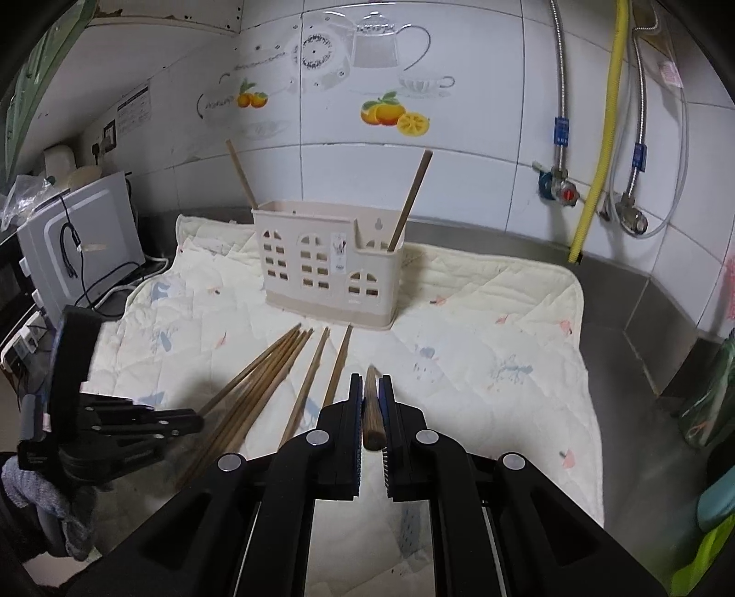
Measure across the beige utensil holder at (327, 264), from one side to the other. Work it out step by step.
True span ≈ 15.5 cm
Edges: (318, 318), (331, 204)
Span in pixels = √((331 − 318)² + (318 − 204)²) = 115 px
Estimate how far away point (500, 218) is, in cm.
37.9
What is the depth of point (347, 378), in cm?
30.1
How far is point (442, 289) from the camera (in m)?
0.41
